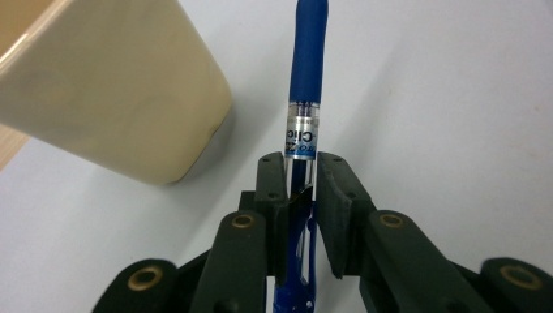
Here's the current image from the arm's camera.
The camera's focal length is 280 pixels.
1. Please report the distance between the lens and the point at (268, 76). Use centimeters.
20.2 cm
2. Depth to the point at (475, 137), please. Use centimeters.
15.4 cm
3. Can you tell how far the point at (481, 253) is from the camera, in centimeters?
13.3 cm
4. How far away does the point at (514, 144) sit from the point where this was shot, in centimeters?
14.8 cm
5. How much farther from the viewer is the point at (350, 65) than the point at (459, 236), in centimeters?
5.2 cm
